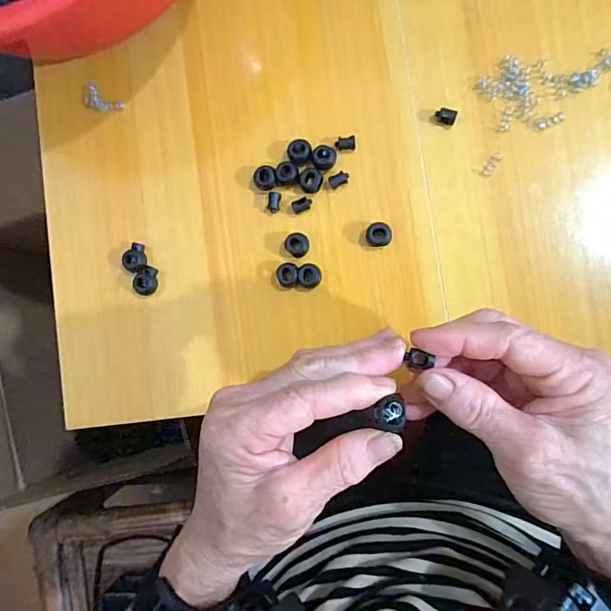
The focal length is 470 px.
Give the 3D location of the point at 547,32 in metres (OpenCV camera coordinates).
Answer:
(0.168, -0.189, 0.326)

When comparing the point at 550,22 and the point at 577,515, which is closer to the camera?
the point at 577,515

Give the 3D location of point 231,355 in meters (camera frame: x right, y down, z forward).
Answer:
(-0.054, 0.037, 0.346)

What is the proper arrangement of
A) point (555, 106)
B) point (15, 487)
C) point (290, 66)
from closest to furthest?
point (555, 106), point (290, 66), point (15, 487)

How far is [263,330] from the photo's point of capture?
1.130 feet

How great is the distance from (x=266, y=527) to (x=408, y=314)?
6.94 inches

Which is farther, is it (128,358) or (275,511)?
(128,358)

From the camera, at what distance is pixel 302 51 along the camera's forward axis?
0.355m

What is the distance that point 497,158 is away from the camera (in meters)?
0.322

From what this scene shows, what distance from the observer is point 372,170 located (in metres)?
0.339

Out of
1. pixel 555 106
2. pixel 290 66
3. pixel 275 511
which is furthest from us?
pixel 290 66

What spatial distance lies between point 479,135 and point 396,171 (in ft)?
0.202

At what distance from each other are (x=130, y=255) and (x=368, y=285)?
0.179m

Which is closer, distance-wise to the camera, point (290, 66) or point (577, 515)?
point (577, 515)

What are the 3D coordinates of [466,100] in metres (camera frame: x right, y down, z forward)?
(0.114, -0.145, 0.332)

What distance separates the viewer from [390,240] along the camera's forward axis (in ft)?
1.073

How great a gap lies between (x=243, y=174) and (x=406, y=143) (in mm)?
122

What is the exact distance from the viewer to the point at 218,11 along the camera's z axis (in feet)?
1.200

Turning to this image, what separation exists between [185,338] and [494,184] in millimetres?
249

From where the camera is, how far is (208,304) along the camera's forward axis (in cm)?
35.4

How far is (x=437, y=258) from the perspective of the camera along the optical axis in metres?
0.329

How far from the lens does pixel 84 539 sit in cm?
64.6

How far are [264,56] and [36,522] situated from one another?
65.4cm
